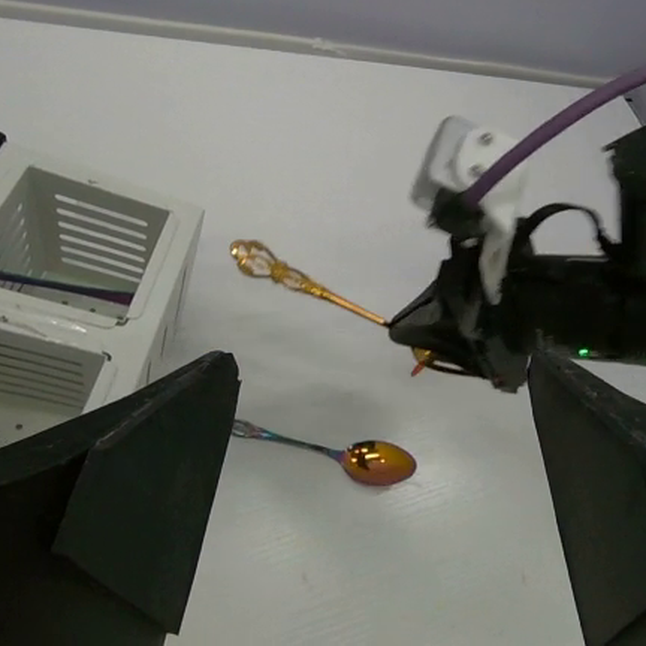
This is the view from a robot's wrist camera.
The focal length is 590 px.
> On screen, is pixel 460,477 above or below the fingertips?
In the image, pixel 460,477 is below the fingertips.
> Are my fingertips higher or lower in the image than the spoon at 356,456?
In the image, the fingertips appear higher than the spoon at 356,456.
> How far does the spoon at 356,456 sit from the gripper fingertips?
It's 11.4 in.
